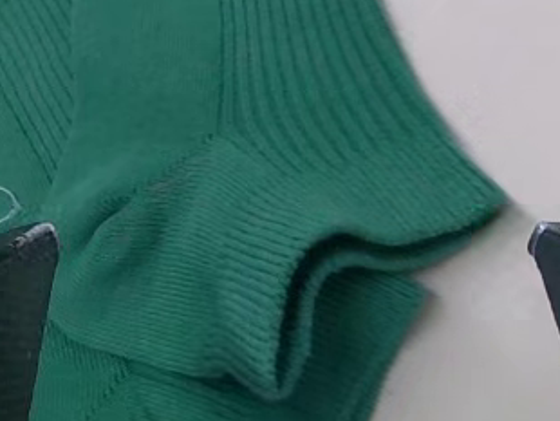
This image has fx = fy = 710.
How far is the point at <452, 29> from me, looking through this camera? Report lengths in mm. Digits only. Answer: 153
How far is the point at <317, 295> from me, looking through this camera? Report lengths in mm. Digits only. Answer: 133
How far is the point at <174, 318> from me, looking through this camera? Report lengths in mm. Digits only. Answer: 138
How far is the point at <62, 2> from me, looking through this camera? Report lengths in mm. Digits only. Answer: 185
How far is the point at <208, 40> from me, looking through this camera? Report lengths in mm. Digits only. Answer: 167
How far is the point at <252, 308> from me, looking through this camera? Report lengths in mm. Digits only. Answer: 129
Check: the point at <219, 17> nearer than 300 mm to camera? Yes or no? Answer: Yes.
